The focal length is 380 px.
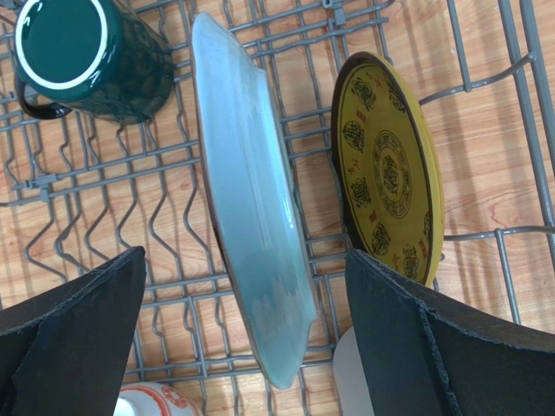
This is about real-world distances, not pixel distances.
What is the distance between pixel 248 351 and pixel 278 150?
0.227 metres

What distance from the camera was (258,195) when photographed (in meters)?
0.133

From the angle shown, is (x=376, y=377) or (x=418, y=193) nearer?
(x=376, y=377)

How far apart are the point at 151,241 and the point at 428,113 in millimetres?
257

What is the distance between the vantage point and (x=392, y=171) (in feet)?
0.736

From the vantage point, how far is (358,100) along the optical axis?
0.237 meters

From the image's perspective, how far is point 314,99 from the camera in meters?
0.314

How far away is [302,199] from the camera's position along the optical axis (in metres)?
0.317

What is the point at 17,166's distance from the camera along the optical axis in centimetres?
34.5

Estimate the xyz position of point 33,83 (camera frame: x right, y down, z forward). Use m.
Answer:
(-0.167, -0.085, 0.242)

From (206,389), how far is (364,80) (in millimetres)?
281

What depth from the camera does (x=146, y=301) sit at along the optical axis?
0.332 meters

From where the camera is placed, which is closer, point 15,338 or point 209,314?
point 15,338

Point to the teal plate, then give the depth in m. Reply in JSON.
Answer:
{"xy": [245, 173], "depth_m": 0.129}

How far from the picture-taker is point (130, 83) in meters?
0.262

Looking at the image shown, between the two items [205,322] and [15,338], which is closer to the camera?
[15,338]

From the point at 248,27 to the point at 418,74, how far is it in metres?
0.144

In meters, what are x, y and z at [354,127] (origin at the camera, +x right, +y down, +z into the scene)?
(0.051, -0.054, 0.257)
